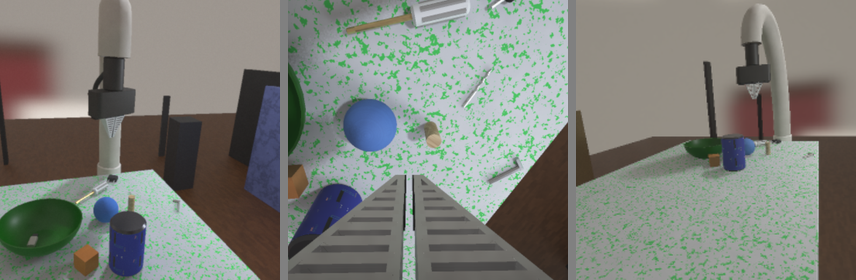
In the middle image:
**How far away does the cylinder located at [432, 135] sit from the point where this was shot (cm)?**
27.8 cm

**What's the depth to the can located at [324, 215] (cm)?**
28.3 cm

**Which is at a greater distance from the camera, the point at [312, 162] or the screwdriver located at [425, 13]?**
The point at [312, 162]

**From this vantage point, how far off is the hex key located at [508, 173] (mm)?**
362 mm

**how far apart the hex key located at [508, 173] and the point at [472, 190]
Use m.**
0.064 m

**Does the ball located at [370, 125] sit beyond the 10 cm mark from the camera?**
Yes

